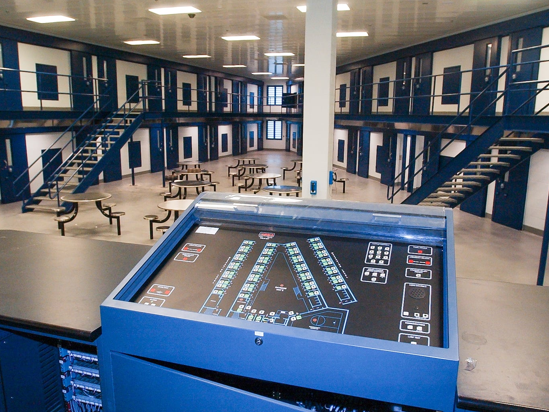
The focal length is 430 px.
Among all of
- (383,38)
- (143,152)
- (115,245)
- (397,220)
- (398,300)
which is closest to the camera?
(398,300)

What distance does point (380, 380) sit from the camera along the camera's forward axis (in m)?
1.52

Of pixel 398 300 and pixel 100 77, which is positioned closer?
pixel 398 300

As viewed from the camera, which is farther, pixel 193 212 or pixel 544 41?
pixel 544 41

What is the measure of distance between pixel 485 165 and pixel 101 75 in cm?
1309

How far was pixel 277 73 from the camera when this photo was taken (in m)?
25.4

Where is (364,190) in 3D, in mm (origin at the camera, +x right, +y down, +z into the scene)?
(3219, -562, 15087)

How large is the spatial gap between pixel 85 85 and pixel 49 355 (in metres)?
14.1

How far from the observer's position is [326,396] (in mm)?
1881

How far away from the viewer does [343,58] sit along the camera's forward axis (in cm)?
1899

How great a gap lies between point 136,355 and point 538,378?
64.2 inches

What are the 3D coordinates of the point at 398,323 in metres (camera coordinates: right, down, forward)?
(0.49, 0.47, 1.69)

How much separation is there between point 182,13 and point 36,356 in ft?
31.1

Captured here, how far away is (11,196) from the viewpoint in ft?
41.7

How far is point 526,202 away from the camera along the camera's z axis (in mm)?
9971

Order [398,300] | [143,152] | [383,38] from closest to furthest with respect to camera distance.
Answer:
[398,300], [383,38], [143,152]

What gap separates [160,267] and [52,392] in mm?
1104

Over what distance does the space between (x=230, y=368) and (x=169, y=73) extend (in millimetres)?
20145

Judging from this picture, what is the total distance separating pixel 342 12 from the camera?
31.5ft

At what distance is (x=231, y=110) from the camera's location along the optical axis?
1042 inches

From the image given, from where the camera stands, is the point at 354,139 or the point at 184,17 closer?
the point at 184,17

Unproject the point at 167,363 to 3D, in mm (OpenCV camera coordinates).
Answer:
(-500, 738, 2018)

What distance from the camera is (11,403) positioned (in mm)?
2376
